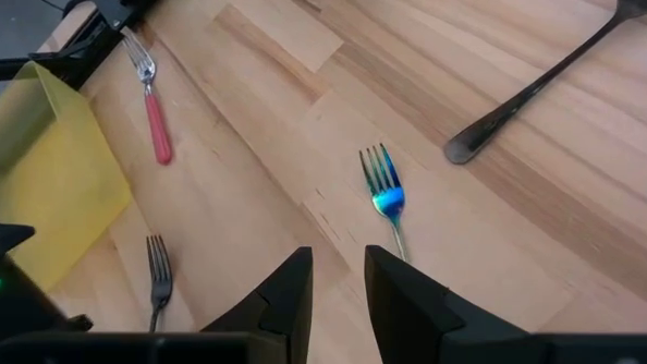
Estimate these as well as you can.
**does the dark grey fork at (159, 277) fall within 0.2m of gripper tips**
no

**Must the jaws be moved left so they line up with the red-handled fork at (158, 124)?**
yes

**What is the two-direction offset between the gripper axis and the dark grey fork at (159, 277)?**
left 0.154m, down 0.134m

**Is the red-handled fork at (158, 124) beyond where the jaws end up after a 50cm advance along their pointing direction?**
no

